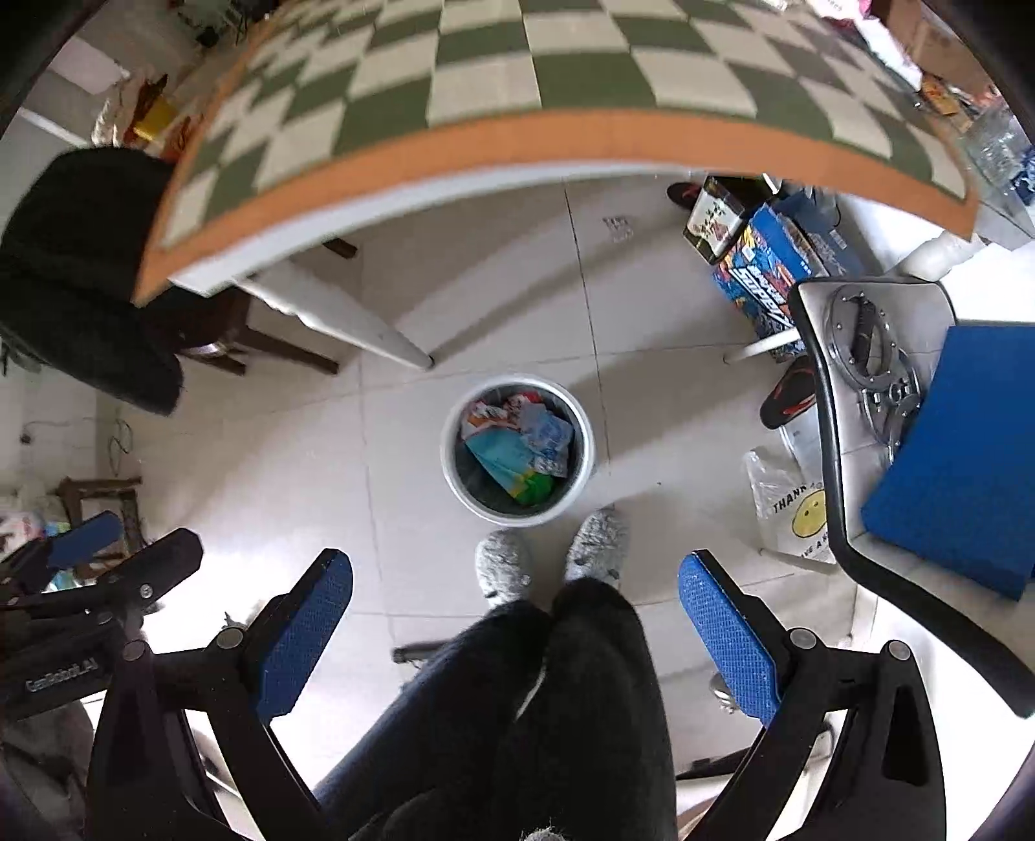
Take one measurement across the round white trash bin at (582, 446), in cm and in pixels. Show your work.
Real span ≈ 24.9 cm
Edge pixels: (476, 387), (560, 514)
Span in pixels = √((560 − 476)² + (514 − 387)²) = 152 px
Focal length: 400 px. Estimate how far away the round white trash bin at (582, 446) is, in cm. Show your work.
Distance = focal length × real span ÷ span in pixels = 400 × 24.9 ÷ 152 = 65.5 cm
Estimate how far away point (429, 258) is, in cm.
96.1
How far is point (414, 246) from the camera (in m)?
0.969
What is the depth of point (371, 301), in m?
0.981
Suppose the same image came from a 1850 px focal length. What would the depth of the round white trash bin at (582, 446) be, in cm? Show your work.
Distance = focal length × real span ÷ span in pixels = 1850 × 24.9 ÷ 152 = 303.1 cm
